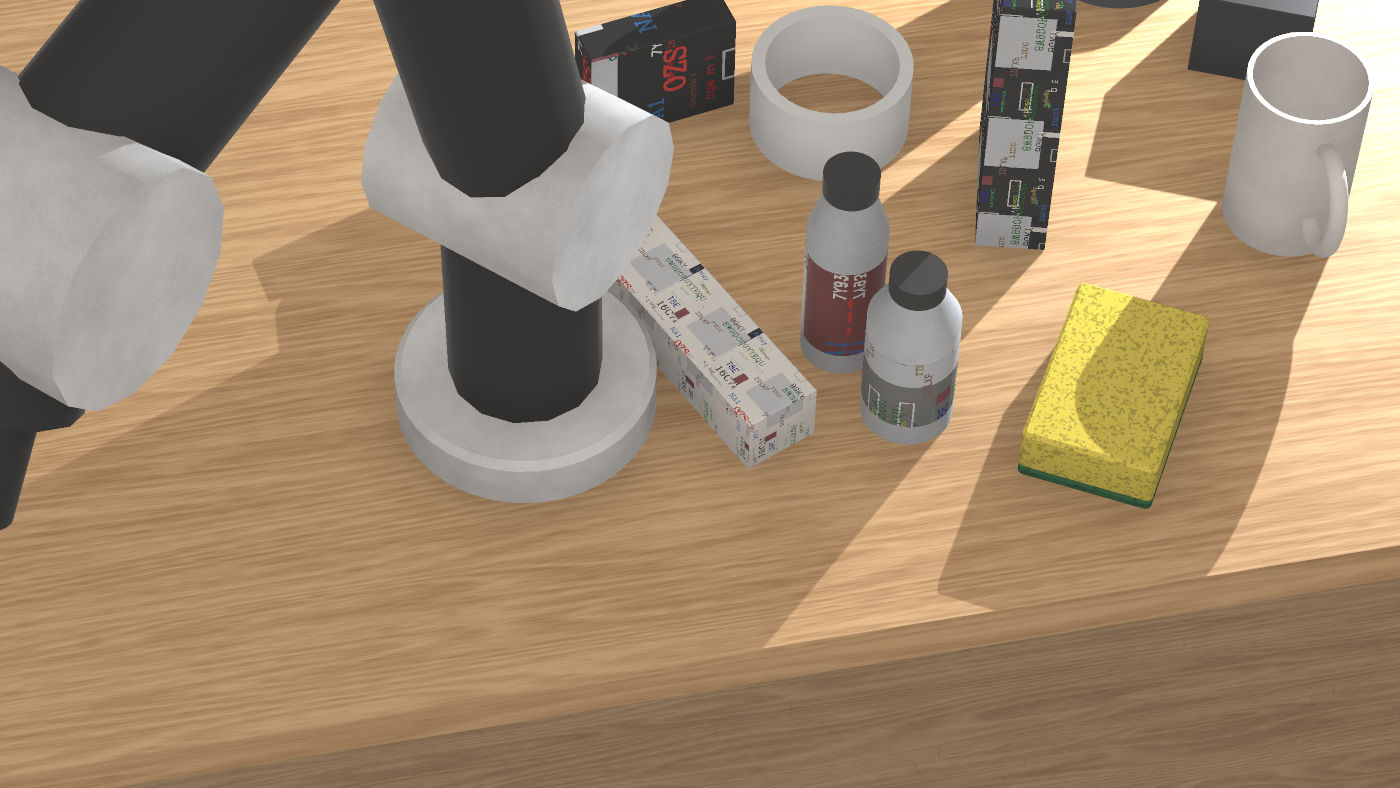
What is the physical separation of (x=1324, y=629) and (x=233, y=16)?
143.2 cm

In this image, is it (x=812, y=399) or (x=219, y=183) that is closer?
(x=812, y=399)

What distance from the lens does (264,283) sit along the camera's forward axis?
201.8 cm

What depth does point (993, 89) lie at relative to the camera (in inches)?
76.48

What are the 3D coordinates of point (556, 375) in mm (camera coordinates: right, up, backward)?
(-74, 10, -1892)

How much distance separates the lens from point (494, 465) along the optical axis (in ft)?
6.238

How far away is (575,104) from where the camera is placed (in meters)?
1.747

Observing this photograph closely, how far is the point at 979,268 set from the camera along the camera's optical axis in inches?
80.01

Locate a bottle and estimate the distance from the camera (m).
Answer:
(843, 262), 1.912 m

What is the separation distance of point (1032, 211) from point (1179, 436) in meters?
0.154

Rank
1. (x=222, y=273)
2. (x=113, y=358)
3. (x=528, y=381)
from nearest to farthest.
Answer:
1. (x=113, y=358)
2. (x=528, y=381)
3. (x=222, y=273)

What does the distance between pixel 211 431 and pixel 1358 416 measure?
2.018 feet

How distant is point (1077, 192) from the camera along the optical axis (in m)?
2.068

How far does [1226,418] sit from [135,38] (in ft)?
2.442

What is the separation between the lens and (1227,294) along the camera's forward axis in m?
2.023

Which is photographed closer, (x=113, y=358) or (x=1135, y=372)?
(x=113, y=358)

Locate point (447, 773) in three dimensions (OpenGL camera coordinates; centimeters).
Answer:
(-18.0, -27.0, -260.6)

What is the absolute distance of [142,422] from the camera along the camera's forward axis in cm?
195.7
